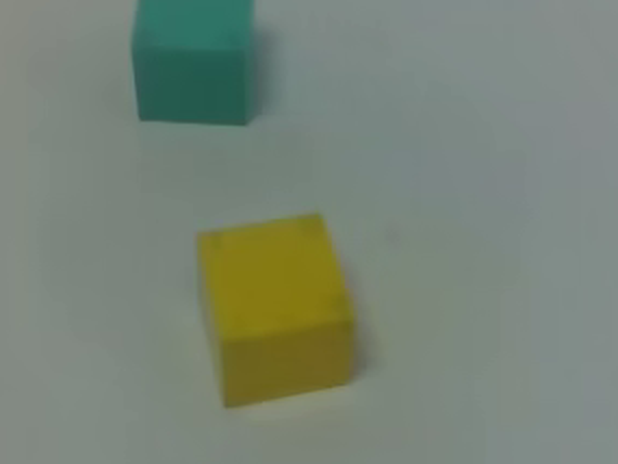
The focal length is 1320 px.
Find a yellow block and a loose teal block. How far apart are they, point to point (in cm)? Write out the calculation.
Yellow block: at (274, 304), depth ~ 39.7 cm
Loose teal block: at (196, 40), depth ~ 47.1 cm
Difference across the image ~ 9.6 cm
Depth difference = 47.1 - 39.7 = 7.4 cm
Distance = sqrt(difference across the image**2 + depth difference**2) = sqrt(9.6**2 + 7.4**2) = 12.1 cm
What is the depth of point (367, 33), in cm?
53.3
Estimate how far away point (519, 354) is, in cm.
43.3
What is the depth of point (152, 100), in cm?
49.0
